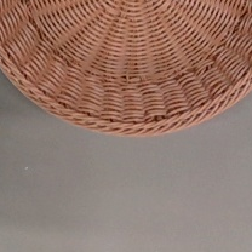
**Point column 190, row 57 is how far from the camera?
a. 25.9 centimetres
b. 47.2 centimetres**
b

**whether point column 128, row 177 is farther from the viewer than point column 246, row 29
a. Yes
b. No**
a

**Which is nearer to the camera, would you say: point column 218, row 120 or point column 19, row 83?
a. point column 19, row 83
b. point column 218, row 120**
a

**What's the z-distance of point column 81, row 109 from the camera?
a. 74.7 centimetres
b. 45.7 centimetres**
b

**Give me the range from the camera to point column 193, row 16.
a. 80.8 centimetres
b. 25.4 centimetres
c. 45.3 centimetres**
c

